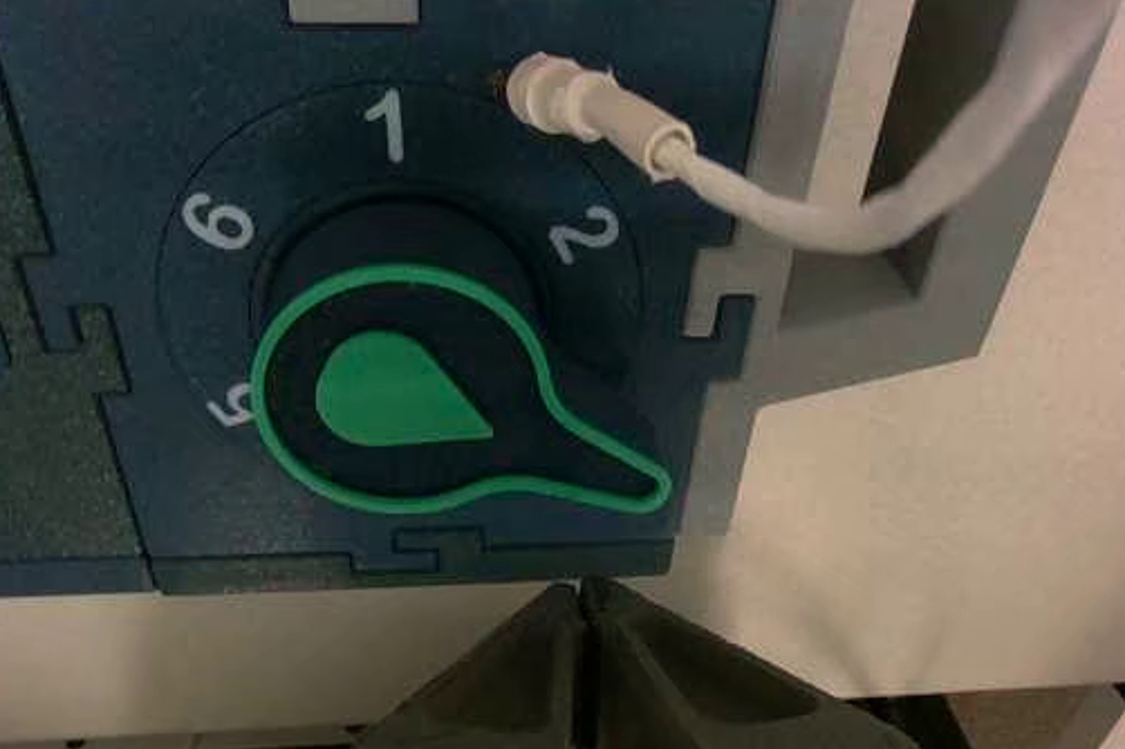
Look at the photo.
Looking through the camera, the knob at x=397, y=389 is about 13.0 centimeters away.
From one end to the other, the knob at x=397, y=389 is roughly 5.4 centimeters.
